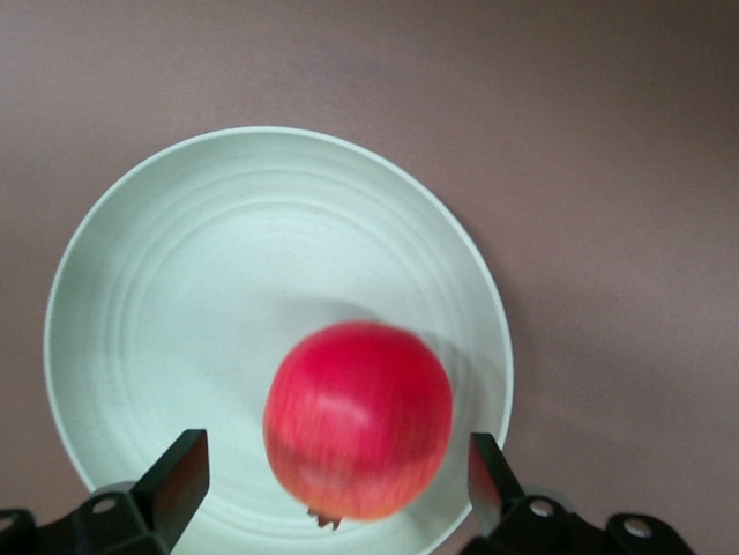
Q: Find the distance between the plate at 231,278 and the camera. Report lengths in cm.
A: 23.2
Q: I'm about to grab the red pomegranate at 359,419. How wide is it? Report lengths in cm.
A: 7.5
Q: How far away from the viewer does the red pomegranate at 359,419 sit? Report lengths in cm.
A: 15.8
